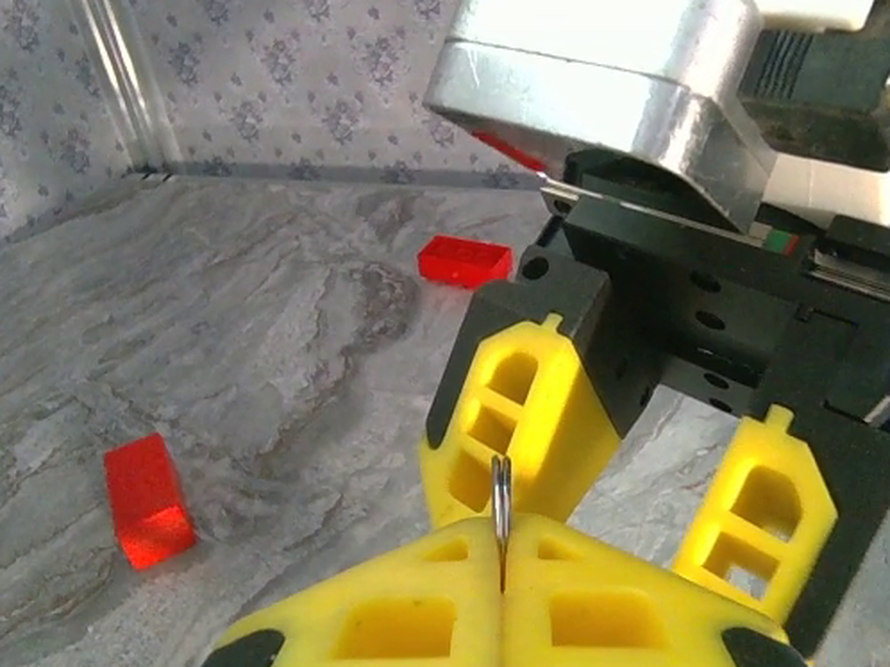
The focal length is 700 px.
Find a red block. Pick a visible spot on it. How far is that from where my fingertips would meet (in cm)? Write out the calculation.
Where the fingertips would meet: at (497, 558), depth ≈ 9.3 cm
Red block: at (151, 517), depth ≈ 32.7 cm
Forward = object depth - fingertip depth = 32.7 - 9.3 = 23.4 cm
Right of the fingertips ≈ -16.0 cm
Down from the fingertips ≈ 7.0 cm
Distance = √(forward² + right² + down²) = √(23.4² + (-16.0)² + 7.0²) = 29.2 cm
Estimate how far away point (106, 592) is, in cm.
32.8
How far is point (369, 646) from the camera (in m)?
0.073
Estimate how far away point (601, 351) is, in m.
0.152
